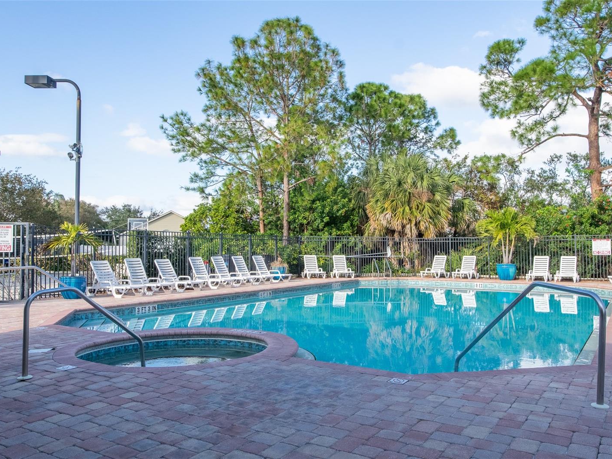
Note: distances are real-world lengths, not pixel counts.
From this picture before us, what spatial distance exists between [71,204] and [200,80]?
3195 cm

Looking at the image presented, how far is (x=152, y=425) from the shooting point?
10.4ft

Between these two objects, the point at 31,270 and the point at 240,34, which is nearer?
the point at 31,270

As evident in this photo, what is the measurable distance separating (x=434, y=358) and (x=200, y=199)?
16.2 metres

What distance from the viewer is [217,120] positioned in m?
20.6

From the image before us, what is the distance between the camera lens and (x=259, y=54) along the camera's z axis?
20.0m

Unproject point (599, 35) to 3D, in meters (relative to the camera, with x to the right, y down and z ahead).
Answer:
(11.10, -7.35, 18.03)

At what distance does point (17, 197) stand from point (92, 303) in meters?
23.6

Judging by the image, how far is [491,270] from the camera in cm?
1835

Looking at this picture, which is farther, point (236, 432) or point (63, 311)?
point (63, 311)

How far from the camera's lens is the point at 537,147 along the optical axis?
20502mm

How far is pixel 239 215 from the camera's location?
2228 cm

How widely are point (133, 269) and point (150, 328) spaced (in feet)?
12.4

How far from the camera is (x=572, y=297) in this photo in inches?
526

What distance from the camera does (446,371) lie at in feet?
19.6

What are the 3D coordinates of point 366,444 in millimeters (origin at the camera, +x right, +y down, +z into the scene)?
(354, 1258, 2806)

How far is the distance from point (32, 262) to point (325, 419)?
388 inches

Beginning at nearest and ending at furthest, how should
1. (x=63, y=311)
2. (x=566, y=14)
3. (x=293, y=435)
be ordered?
1. (x=293, y=435)
2. (x=63, y=311)
3. (x=566, y=14)

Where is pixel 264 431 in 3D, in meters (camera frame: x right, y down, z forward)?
(-0.26, 1.28, 3.05)

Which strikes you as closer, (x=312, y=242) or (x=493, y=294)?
(x=493, y=294)

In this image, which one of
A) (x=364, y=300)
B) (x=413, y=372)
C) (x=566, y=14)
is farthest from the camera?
(x=566, y=14)

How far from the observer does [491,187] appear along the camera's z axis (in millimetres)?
24415

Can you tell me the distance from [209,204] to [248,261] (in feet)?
19.6
